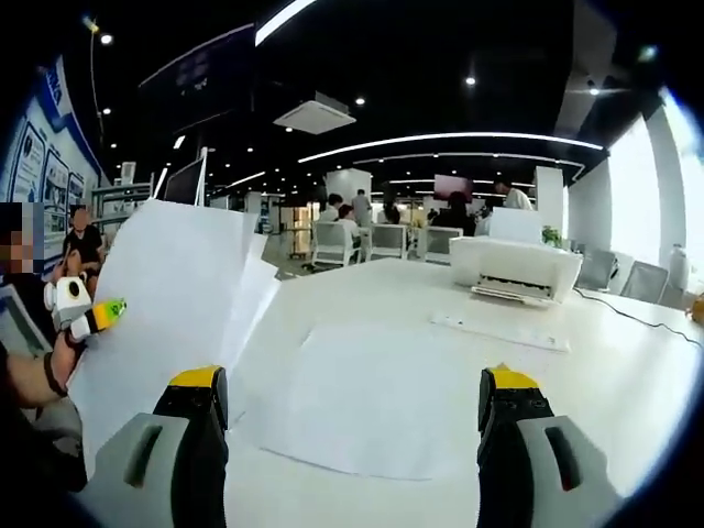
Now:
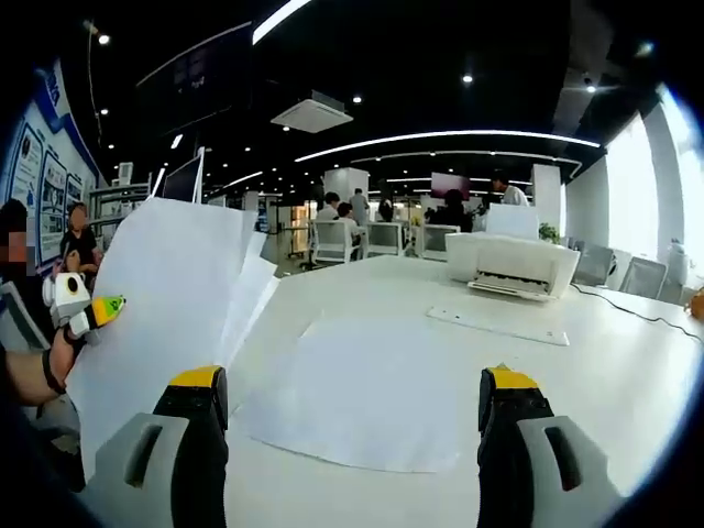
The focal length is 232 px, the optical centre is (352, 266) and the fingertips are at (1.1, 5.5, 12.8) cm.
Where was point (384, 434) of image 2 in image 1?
[386, 442]
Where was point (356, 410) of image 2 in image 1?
[359, 417]
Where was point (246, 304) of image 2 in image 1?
[248, 307]
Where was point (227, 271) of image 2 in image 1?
[227, 274]
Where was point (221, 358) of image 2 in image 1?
[222, 361]
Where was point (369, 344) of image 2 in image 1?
[372, 351]
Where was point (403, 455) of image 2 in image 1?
[404, 463]
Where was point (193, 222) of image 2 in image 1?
[194, 225]
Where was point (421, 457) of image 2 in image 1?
[423, 464]
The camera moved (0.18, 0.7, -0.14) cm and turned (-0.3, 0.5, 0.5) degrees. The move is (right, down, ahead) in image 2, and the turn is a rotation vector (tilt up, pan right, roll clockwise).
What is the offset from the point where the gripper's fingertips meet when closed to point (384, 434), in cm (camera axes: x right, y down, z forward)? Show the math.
In image 1: (386, 442)
Lens distortion: too large to triangulate
Depth ≈ 16.4 cm
Right of the camera ≈ 2.8 cm
Down from the camera ≈ 14.8 cm
From the fingertips = (right, down, depth) - fingertips = (2.8, 14.8, 16.4) - (1.1, 5.5, 12.8) = (1.7, 9.3, 3.6) cm
Is that point where the fingertips would close? no
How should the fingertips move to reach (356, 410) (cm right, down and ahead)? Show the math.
In image 1: (359, 417)
Lens distortion: too large to triangulate
Depth ≈ 19.6 cm
Right of the camera ≈ 0.4 cm
Down from the camera ≈ 14.1 cm
From the fingertips = (right, down, depth) - fingertips = (0.4, 14.1, 19.6) - (1.1, 5.5, 12.8) = (-0.7, 8.6, 6.8) cm
Is that point where the fingertips would close? no
